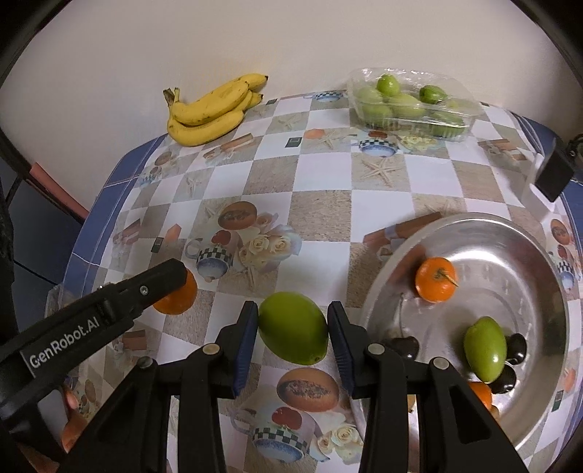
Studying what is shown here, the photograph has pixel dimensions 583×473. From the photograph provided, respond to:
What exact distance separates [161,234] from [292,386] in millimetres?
271

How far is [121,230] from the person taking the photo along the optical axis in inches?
13.42

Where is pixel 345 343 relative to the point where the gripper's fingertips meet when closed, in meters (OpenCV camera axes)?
(0.021, 0.002, -0.045)

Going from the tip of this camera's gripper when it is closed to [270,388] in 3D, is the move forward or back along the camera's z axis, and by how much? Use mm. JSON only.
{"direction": "forward", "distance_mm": 41}

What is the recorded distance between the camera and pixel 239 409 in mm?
165

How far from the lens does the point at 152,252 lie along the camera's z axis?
283 mm

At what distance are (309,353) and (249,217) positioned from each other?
181 mm

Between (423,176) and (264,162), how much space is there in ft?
0.673

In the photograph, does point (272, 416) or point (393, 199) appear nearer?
point (272, 416)

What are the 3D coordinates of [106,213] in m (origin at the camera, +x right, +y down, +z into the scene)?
(-0.449, -0.090, 0.405)

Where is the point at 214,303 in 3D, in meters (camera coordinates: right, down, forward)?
(-0.080, 0.056, 0.221)

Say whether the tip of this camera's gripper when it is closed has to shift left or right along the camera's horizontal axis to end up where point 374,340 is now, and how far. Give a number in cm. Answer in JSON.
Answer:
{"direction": "right", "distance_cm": 6.2}

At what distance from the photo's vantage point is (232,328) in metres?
0.093

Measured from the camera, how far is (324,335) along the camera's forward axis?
11.3 centimetres

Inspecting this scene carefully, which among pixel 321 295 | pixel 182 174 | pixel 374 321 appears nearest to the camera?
pixel 374 321

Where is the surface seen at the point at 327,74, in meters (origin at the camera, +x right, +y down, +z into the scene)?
(0.068, -0.325, 0.314)

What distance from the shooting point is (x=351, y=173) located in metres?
0.240

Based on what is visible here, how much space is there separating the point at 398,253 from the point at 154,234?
0.325 metres

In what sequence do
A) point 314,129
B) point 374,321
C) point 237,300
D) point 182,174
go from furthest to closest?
point 182,174 > point 314,129 > point 237,300 > point 374,321

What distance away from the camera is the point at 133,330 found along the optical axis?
0.777ft

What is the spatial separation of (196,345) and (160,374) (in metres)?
0.159

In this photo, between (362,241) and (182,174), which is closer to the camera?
(362,241)

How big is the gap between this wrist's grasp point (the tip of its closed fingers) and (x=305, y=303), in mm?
18

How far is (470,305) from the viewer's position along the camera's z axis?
0.148m

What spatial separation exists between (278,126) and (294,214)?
0.185 metres

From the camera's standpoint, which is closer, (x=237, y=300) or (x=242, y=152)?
(x=237, y=300)

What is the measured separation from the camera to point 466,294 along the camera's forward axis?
15.3 centimetres
